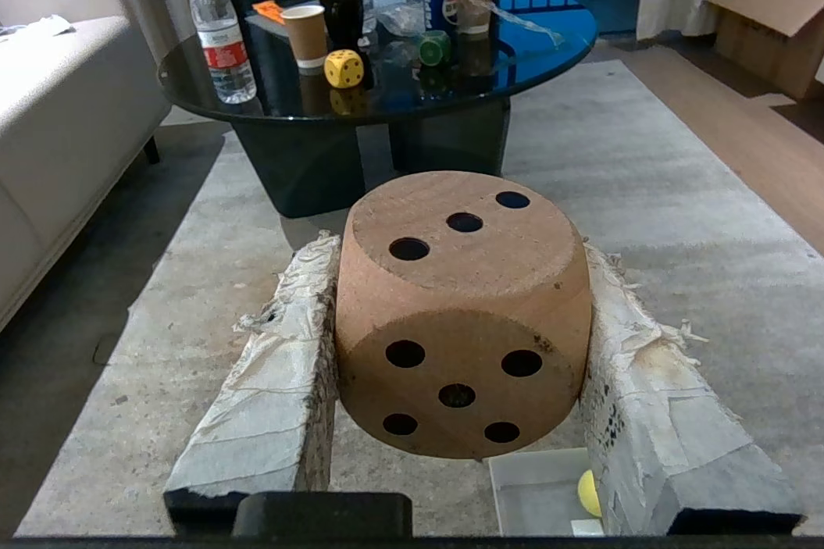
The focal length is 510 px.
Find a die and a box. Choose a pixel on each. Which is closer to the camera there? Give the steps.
Die: at (343, 63), depth ≈ 83.8 cm
Box: at (773, 32), depth ≈ 166.8 cm
Depths: 83.8 < 166.8
Answer: die
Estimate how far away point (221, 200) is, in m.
1.470
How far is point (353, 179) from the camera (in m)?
1.312
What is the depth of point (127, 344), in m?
1.067
